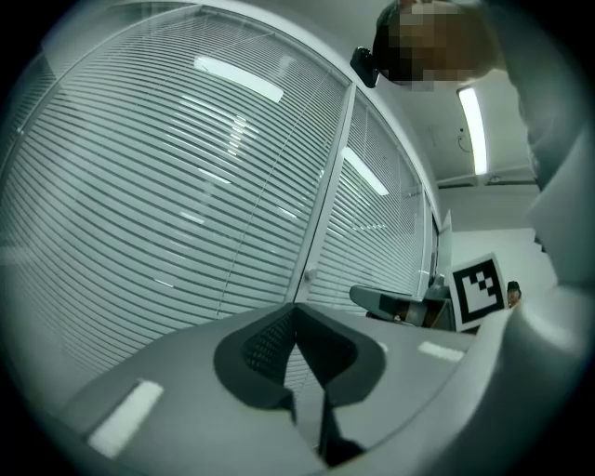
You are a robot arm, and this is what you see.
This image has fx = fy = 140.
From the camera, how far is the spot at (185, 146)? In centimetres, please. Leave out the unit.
22.8
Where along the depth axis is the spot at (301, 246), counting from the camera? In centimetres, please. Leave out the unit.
37.7
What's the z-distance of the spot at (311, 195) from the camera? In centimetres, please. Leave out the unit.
40.1
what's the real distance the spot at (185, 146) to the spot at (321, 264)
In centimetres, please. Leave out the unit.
46.3
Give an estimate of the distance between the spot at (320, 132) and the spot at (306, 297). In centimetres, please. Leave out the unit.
55.2
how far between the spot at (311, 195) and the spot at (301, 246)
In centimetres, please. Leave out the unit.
15.4
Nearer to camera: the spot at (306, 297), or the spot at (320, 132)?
spot at (306, 297)
